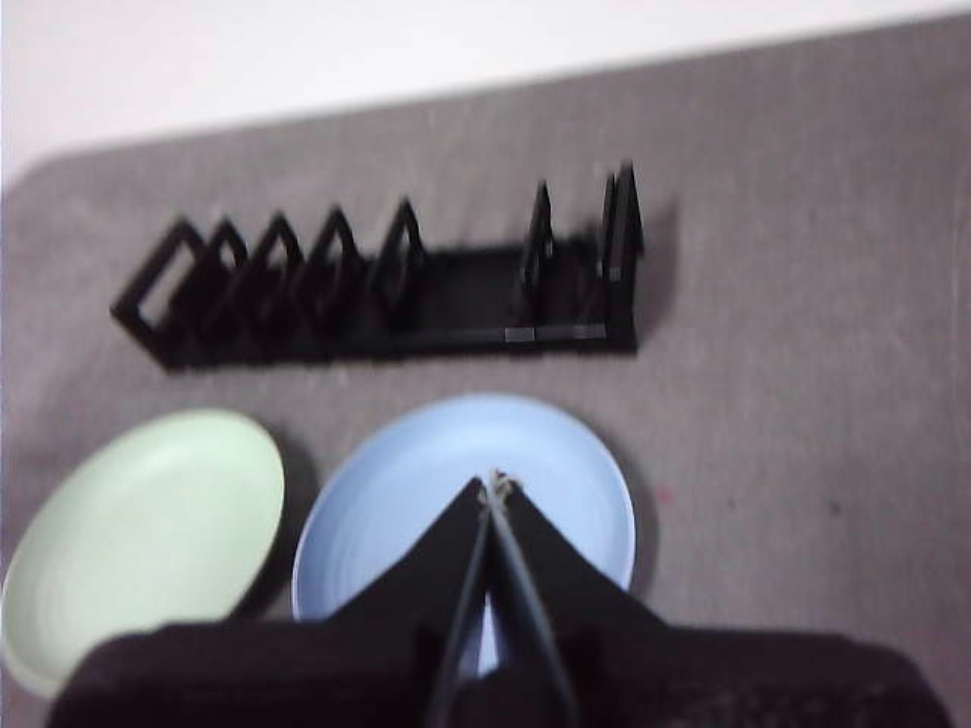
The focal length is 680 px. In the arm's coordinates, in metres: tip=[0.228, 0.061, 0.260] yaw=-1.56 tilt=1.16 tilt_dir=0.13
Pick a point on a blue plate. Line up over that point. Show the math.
Blue plate: pixel (402, 476)
Going straight down, the gripper lands: below the picture
Gap right in the picture: about -0.127 m
Gap up in the picture: about 0.190 m
Picture right, in the arm's axes = (cos(yaw), sin(yaw)) = (cos(-1.56), sin(-1.56)) = (0.011, -1.000)
Picture up, in the arm's axes = (-sin(yaw), cos(yaw)) = (1.000, 0.011)
Move = gap right * picture right + gap up * picture up = -0.127 * (0.011, -1.000) + 0.190 * (1.000, 0.011) = (0.189, 0.129) m
Target = tip + move = (0.228, 0.061) + (0.189, 0.129) = (0.417, 0.190) m
Distance to move = sqrt(0.189^2 + 0.129^2) = 0.229 m
Lined up before moving (within 0.02 m)? 0.229 >= 0.02, so no
